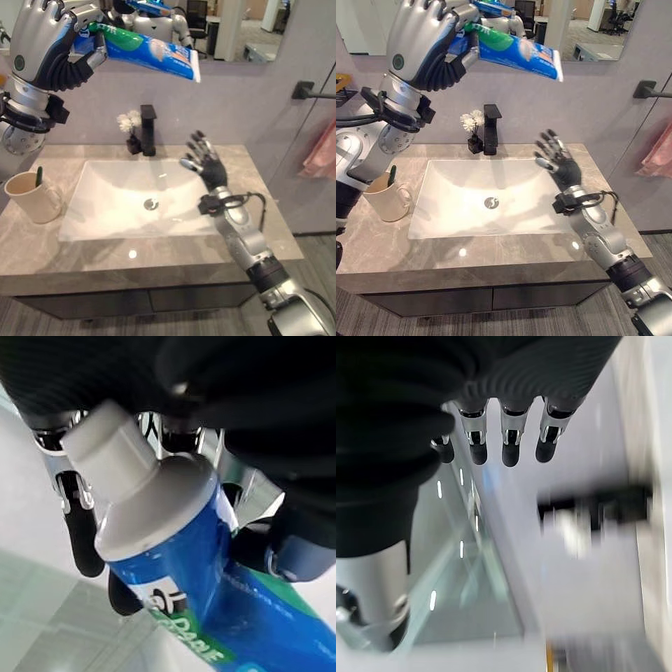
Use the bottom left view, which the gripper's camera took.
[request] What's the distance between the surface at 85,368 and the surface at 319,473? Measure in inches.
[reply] 2.2 in.
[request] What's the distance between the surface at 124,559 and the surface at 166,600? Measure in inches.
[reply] 0.9 in.
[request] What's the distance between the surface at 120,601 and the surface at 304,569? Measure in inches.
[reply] 2.9 in.
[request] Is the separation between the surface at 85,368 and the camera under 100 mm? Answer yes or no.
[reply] Yes.
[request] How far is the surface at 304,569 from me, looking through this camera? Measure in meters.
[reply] 0.103 m.
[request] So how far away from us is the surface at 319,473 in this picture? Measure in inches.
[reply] 2.7 in.
